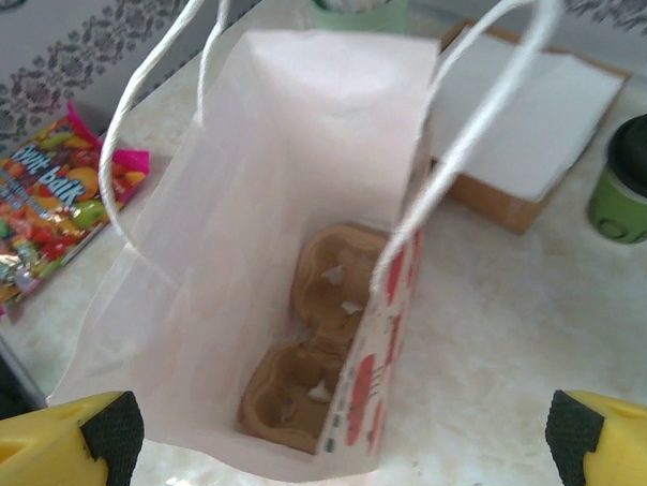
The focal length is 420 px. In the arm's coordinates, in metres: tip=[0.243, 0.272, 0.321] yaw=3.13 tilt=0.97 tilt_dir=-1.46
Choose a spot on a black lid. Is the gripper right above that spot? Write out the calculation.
Black lid: at (646, 155)
Going straight down, the gripper lands at: (405, 466)
Gap right in the image ≈ 0.210 m
Gap up in the image ≈ 0.211 m
Image right, in the arm's axes = (cos(yaw), sin(yaw)) = (cos(3.13), sin(3.13)) = (-1.000, 0.012)
Image up, in the arm's axes = (-sin(yaw), cos(yaw)) = (-0.012, -1.000)
Move = gap right * image right + gap up * image up = 0.210 * (-1.000, 0.012) + 0.211 * (-0.012, -1.000) = (-0.213, -0.208) m
New position = tip + move = (0.243, 0.272) + (-0.213, -0.208) = (0.030, 0.064) m
Distance to move = sqrt((-0.213)^2 + (-0.208)^2) = 0.298 m
Lined up (within 0.02 m)? 0.298 >= 0.02, so no
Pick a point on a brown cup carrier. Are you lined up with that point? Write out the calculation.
Brown cup carrier: at (291, 387)
Going straight down, the gripper lands at: (405, 466)
Gap right in the image ≈ -0.099 m
Gap up in the image ≈ 0.065 m
Image right, in the arm's axes = (cos(yaw), sin(yaw)) = (cos(3.13), sin(3.13)) = (-1.000, 0.012)
Image up, in the arm's axes = (-sin(yaw), cos(yaw)) = (-0.012, -1.000)
Move = gap right * image right + gap up * image up = -0.099 * (-1.000, 0.012) + 0.065 * (-0.012, -1.000) = (0.098, -0.066) m
New position = tip + move = (0.243, 0.272) + (0.098, -0.066) = (0.341, 0.206) m
Distance to move = sqrt(0.098^2 + (-0.066)^2) = 0.118 m
Lined up (within 0.02 m)? 0.118 >= 0.02, so no
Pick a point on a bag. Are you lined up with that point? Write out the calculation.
Bag: at (255, 197)
Going straight down, the gripper lands at: (405, 466)
Gap right in the image ≈ -0.085 m
Gap up in the image ≈ 0.162 m
Image right, in the arm's axes = (cos(yaw), sin(yaw)) = (cos(3.13), sin(3.13)) = (-1.000, 0.012)
Image up, in the arm's axes = (-sin(yaw), cos(yaw)) = (-0.012, -1.000)
Move = gap right * image right + gap up * image up = -0.085 * (-1.000, 0.012) + 0.162 * (-0.012, -1.000) = (0.083, -0.163) m
New position = tip + move = (0.243, 0.272) + (0.083, -0.163) = (0.326, 0.109) m
Distance to move = sqrt(0.083^2 + (-0.163)^2) = 0.183 m
Lined up (within 0.02 m)? 0.183 >= 0.02, so no
